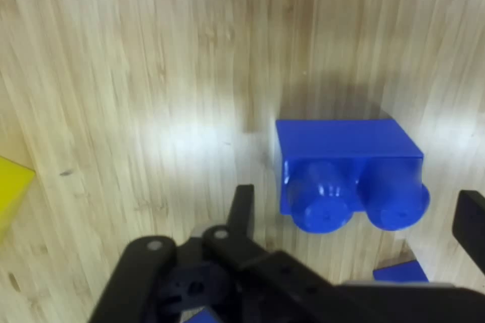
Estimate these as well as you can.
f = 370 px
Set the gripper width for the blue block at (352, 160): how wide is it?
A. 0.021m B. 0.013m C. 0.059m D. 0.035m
C.
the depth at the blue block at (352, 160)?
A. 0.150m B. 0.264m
A.
